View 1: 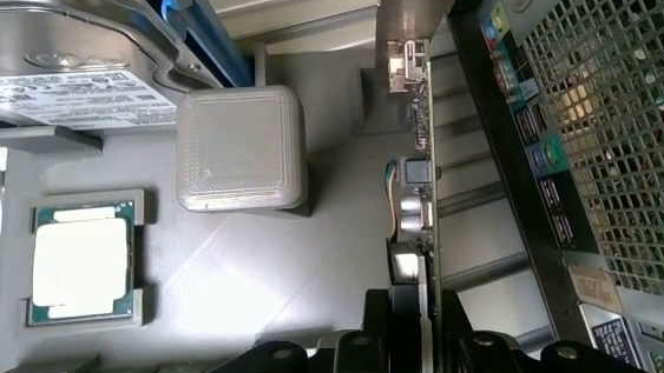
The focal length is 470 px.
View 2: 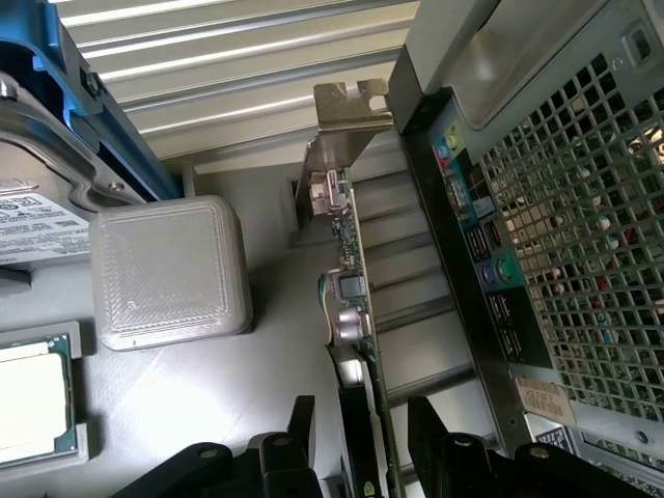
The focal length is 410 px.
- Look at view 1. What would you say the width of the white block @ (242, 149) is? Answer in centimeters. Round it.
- roughly 3 centimeters
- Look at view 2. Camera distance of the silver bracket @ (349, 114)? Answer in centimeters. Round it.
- It's 10 centimeters away.
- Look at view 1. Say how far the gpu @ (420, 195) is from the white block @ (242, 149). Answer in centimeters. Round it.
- Looks like 6 centimeters.
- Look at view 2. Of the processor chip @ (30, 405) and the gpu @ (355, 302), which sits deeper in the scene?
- The processor chip.
